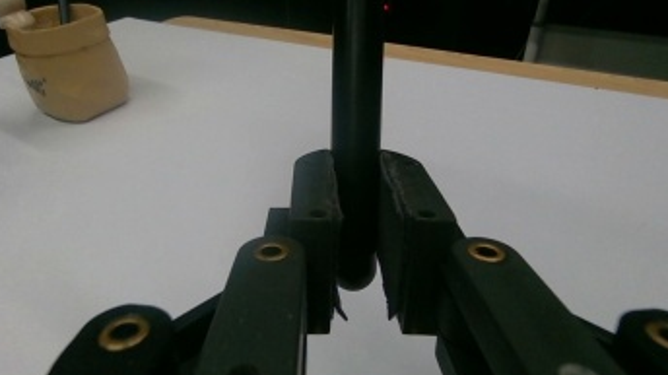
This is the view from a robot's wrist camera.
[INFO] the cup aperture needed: 74 mm.
